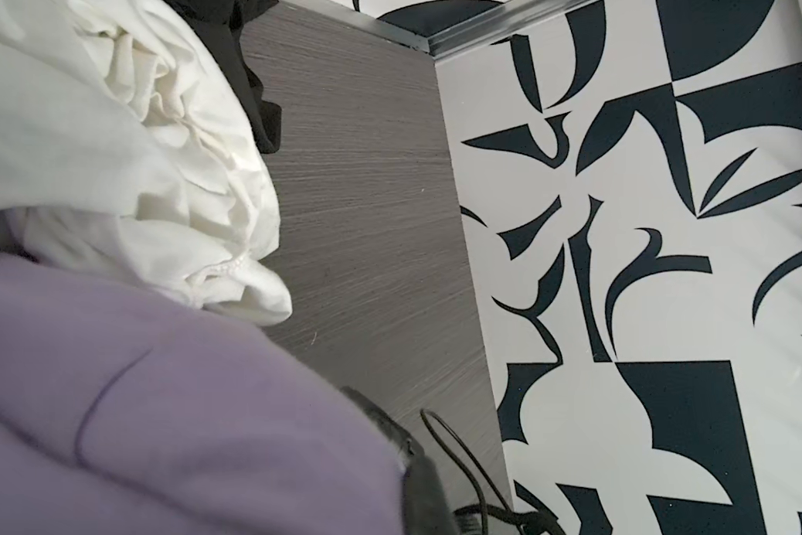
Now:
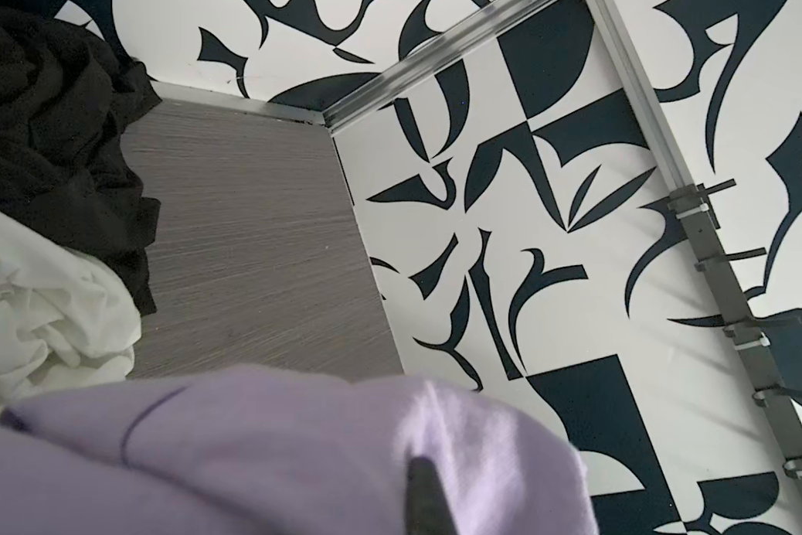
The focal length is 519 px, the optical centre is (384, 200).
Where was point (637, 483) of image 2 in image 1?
[724, 497]
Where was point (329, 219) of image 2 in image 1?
[427, 159]
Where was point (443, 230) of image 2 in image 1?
[547, 189]
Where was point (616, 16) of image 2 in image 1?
out of view
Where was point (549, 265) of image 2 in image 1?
[667, 250]
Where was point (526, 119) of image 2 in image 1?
[671, 81]
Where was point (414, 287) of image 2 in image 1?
[502, 245]
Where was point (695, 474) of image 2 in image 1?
[798, 504]
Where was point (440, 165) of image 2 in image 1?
[555, 118]
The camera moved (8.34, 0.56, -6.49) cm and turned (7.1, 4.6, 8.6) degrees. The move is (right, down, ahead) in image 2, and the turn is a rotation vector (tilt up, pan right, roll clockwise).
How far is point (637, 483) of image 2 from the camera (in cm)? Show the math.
Match in image 1: (724, 497)
Lens distortion: small, but non-square pixels can throw off triangulation
Estimated depth ≈ 70.2 cm
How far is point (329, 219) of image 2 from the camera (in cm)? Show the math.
Match in image 1: (427, 159)
Lens distortion: small
Without the rotation = (427, 159) rotated by (-7.1, -4.6, -8.6) degrees = (384, 220)
Shift in x = 384 - 329 = 55 px
Pixels from centre = 384 - 384 = 0 px
Depth = (focal length * move right - pixels from centre * move ahead) / shift = (519 * 8.34 - 0 * (-6.49)) / 55 = (4328.46 - 0) / 55 = 4328.46 / 55 = 78.7 cm
